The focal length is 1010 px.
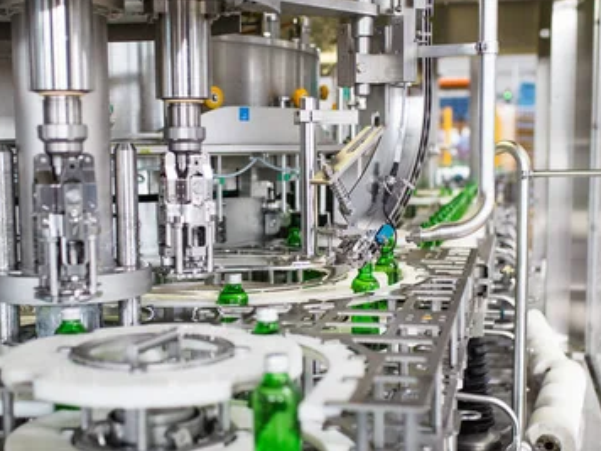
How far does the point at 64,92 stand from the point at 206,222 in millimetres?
528

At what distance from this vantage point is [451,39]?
6.99 m

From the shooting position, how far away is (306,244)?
3.30 metres

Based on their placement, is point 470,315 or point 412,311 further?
point 470,315

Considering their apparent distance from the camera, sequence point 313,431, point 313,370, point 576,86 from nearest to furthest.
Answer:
point 313,431 → point 313,370 → point 576,86

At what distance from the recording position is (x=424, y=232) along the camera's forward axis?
8.23ft

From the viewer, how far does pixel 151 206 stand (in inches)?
162

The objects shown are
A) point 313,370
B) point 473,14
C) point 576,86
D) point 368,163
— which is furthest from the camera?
point 576,86

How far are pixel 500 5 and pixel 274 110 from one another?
5.02 m

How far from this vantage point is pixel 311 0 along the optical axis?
113 inches

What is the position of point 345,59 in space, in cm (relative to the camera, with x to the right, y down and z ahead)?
(15, -55, 336)

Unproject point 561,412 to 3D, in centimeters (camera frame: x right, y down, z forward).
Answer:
(113, 81, 436)

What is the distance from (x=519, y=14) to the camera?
29.3ft

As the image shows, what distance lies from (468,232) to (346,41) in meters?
1.12

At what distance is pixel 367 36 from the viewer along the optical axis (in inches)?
131

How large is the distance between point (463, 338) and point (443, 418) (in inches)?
35.2

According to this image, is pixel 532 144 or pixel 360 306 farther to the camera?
pixel 532 144

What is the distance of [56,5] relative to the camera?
6.75ft

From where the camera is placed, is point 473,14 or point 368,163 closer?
point 368,163

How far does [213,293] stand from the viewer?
115 inches

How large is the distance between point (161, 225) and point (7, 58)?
2.21m

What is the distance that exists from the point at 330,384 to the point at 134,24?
1.68 meters

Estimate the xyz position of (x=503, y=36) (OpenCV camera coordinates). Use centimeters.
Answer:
(183, -170, 921)
